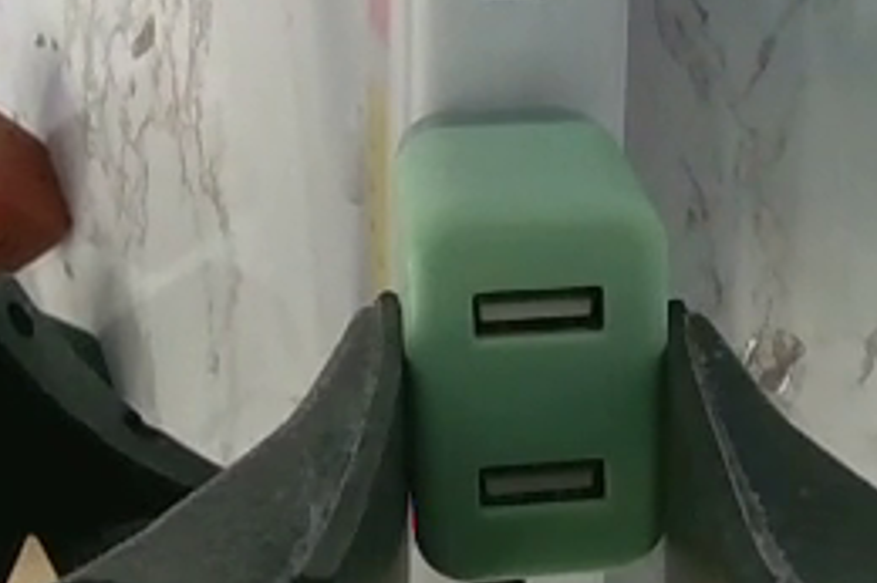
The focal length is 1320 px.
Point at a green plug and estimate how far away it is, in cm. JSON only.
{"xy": [531, 281], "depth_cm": 12.6}
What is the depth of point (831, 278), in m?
0.19
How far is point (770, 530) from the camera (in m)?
0.09
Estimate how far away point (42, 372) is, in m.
0.25
